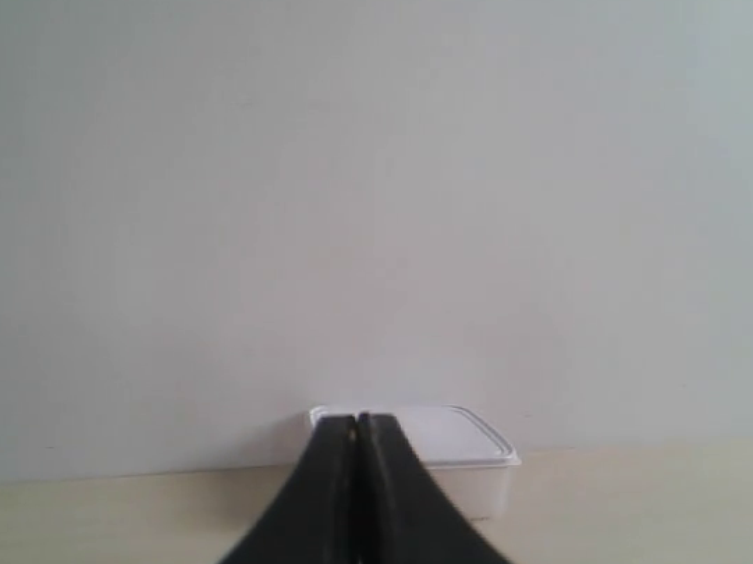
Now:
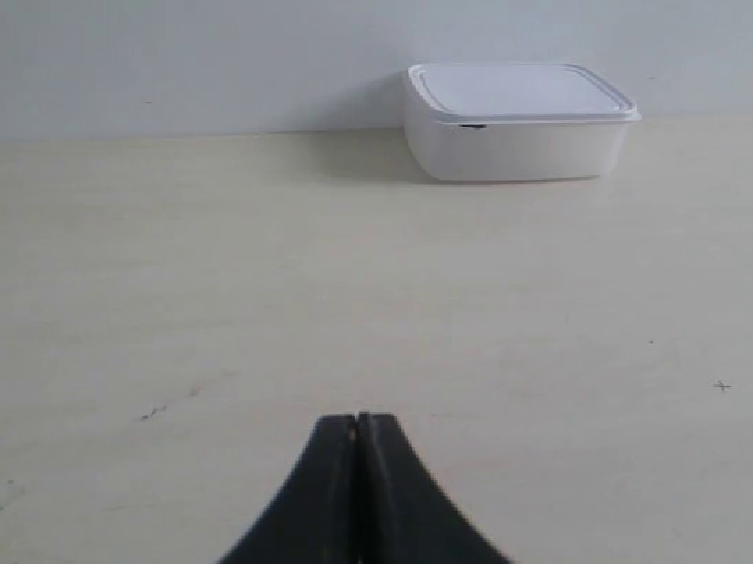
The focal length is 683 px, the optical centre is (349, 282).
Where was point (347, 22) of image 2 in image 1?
[252, 372]
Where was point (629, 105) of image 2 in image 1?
[509, 449]
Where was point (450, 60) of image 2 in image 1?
[347, 402]
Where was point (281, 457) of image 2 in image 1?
out of view
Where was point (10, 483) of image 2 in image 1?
out of view
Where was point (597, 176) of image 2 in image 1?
[490, 516]
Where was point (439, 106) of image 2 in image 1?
hidden
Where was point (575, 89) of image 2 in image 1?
[461, 432]
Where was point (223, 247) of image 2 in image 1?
out of view
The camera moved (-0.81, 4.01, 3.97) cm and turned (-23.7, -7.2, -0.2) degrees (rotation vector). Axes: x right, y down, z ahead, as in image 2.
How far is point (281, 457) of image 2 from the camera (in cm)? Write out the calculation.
In image 1: out of view, so can't triangulate
Depth by eye ≈ 33.9 cm
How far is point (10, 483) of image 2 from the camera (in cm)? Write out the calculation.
In image 1: out of view, so can't triangulate
Depth by eye ≈ 32.0 cm
